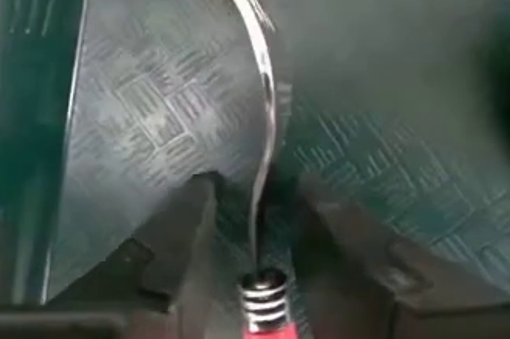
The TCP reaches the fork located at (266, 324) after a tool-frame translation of 0 cm right, 2 cm down and 1 cm back.
